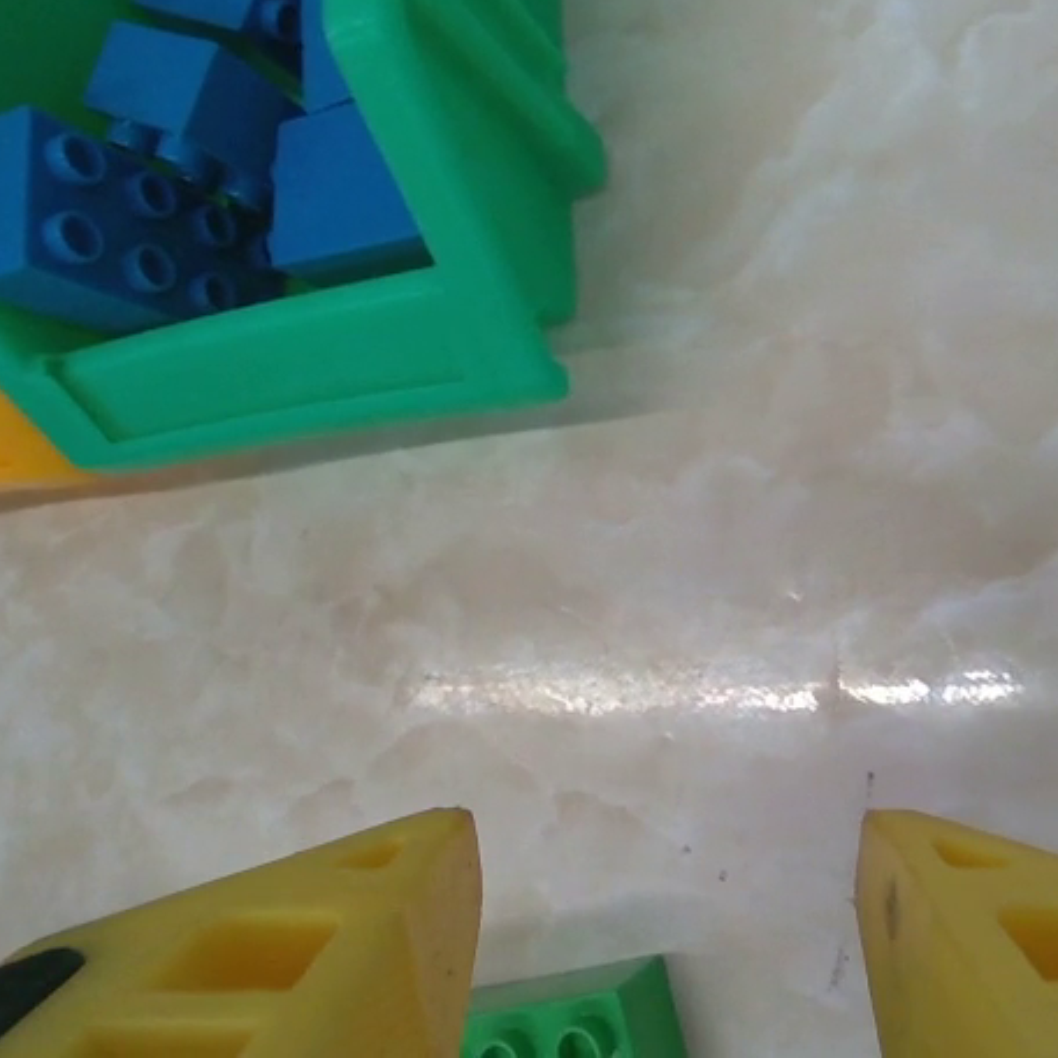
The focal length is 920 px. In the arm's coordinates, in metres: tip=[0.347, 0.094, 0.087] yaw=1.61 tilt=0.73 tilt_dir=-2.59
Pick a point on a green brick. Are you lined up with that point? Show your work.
Green brick: pixel (571, 1017)
Spot straight below the gripper: (841, 773)
Offset right in the image ≈ -0.043 m
Offset up in the image ≈ -0.040 m
Image right, in the arm's axes = (cos(yaw), sin(yaw)) = (cos(1.61), sin(1.61)) = (-0.039, 0.999)
Image up, in the arm's axes = (-sin(yaw), cos(yaw)) = (-0.999, -0.039)
Move = offset right × image right + offset up × image up = -0.043 × (-0.039, 0.999) + (-0.040) × (-0.999, -0.039) = (0.042, -0.041) m
New position = tip + move = (0.347, 0.094) + (0.042, -0.041) = (0.389, 0.053) m
Distance to move = √(0.042² + (-0.041)²) = 0.059 m
Lined up (within 0.02 m)? 0.059 ≥ 0.02, so no
